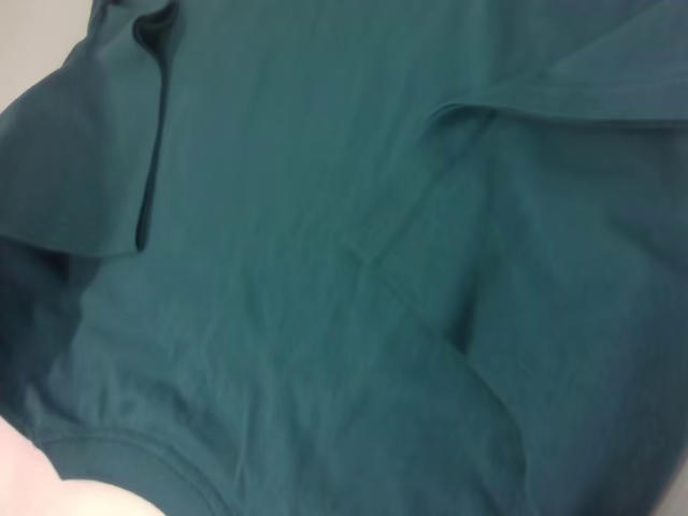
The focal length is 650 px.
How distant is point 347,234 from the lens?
28.6 centimetres

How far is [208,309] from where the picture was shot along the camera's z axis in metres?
0.33

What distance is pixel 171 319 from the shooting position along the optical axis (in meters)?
0.34

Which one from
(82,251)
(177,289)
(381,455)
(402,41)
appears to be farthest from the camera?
(82,251)

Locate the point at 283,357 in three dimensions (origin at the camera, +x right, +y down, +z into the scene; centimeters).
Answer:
(-3.0, 4.3, 28.9)

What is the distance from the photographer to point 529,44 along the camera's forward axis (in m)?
0.25

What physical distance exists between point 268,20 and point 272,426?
220mm

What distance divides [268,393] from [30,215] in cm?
21.9

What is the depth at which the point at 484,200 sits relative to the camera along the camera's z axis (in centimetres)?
24.8

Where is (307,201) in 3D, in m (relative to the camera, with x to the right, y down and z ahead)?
(-0.020, -0.028, 0.307)

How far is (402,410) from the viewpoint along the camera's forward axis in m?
0.24

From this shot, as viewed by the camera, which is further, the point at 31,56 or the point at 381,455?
the point at 31,56

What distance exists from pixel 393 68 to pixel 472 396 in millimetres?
152

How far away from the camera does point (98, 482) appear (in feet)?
1.14

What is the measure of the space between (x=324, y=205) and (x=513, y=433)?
13.4 cm

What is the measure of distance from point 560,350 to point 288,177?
16.1cm

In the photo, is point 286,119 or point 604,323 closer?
point 604,323

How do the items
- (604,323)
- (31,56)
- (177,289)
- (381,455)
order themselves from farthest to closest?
(31,56), (177,289), (381,455), (604,323)

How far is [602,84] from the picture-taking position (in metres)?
0.23

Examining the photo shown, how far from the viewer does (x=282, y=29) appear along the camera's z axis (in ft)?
1.16

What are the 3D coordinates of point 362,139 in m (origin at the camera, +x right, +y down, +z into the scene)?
(0.006, -0.056, 0.296)

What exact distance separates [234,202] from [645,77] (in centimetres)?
20.2

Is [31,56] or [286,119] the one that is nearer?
[286,119]
